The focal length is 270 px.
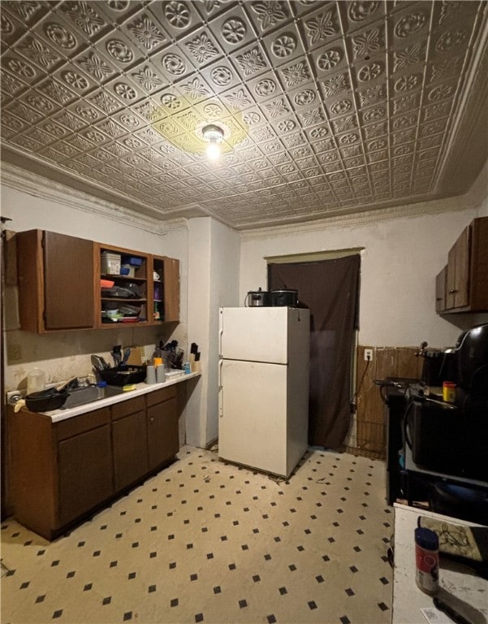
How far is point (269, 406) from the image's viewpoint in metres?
2.54

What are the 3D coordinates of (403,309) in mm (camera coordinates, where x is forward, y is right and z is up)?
(2830, 1647, 21)

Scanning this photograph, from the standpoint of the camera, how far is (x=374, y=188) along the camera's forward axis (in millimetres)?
2449

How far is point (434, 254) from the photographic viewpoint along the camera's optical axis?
2.70 m

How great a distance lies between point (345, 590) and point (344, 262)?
2647 mm

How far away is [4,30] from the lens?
1060 mm

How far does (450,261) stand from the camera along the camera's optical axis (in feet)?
6.75

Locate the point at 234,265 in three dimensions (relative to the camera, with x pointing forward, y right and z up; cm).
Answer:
(353, -13, 60)

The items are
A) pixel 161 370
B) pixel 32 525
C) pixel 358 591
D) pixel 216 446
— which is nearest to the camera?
pixel 358 591

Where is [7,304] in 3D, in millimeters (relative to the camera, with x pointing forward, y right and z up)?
(2027, -1751, 57)

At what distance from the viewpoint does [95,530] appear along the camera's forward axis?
6.33 feet

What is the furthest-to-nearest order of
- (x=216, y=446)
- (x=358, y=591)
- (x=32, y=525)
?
(x=216, y=446)
(x=32, y=525)
(x=358, y=591)

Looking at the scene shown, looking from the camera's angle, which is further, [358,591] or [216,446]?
[216,446]

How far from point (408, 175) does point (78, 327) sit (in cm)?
292

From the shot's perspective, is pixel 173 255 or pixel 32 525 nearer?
pixel 32 525

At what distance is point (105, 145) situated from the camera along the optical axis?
1.81 meters

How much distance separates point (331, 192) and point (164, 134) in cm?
154

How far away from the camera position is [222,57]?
1158mm

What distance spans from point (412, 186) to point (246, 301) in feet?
6.80

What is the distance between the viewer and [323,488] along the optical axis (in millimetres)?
2402

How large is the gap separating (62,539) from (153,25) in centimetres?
289

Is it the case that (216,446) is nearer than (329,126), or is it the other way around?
(329,126)

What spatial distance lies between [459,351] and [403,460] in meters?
0.77
